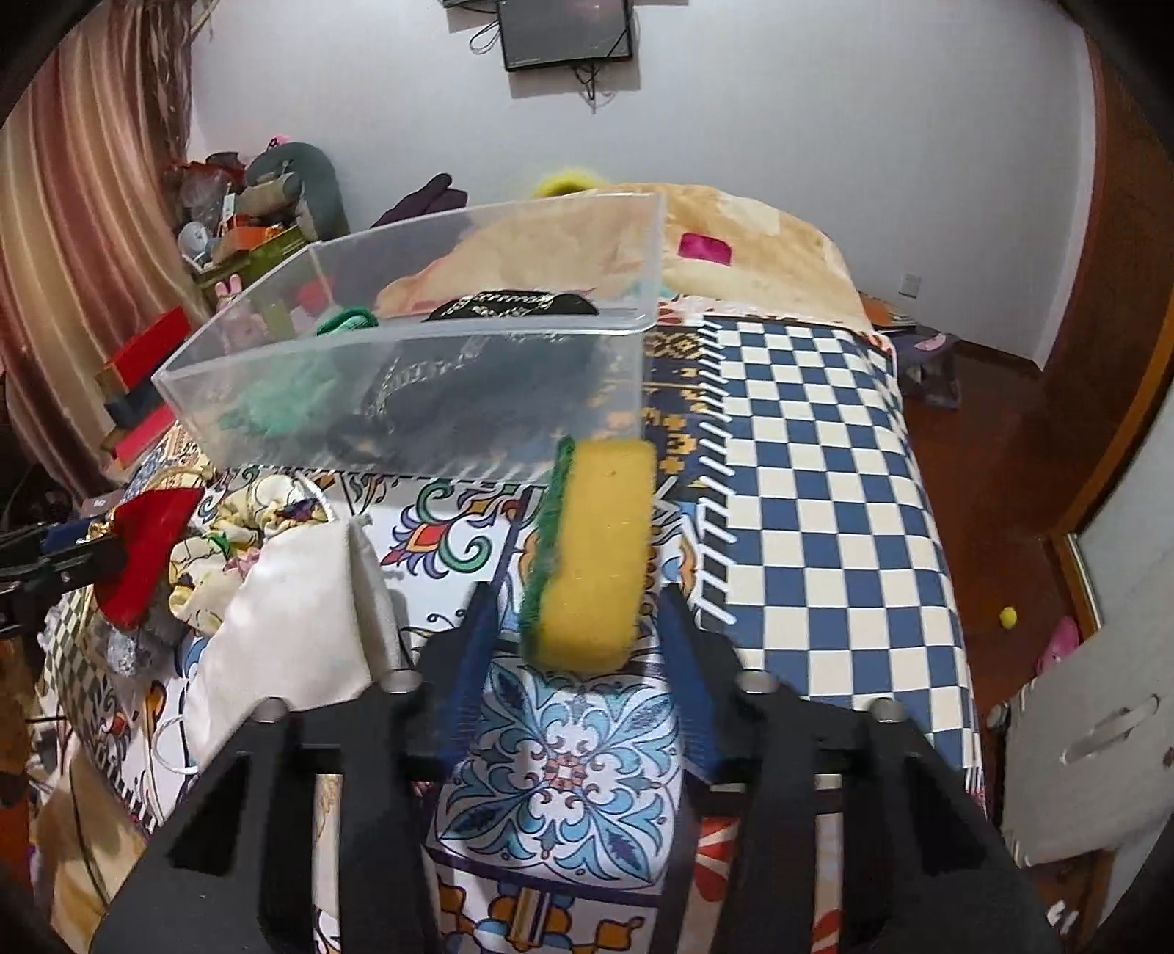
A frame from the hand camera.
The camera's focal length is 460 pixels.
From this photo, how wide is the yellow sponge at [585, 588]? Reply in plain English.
2.9 cm wide.
